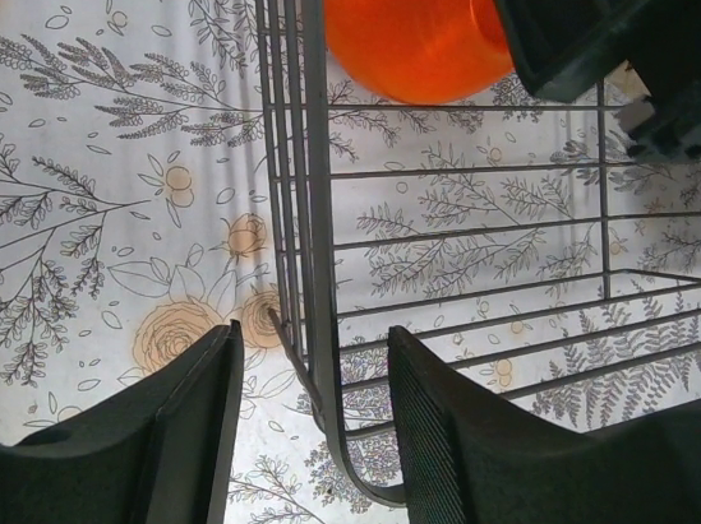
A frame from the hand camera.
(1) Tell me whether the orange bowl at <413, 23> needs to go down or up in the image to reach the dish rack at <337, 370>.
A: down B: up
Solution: A
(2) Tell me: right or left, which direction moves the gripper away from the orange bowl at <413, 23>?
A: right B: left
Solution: B
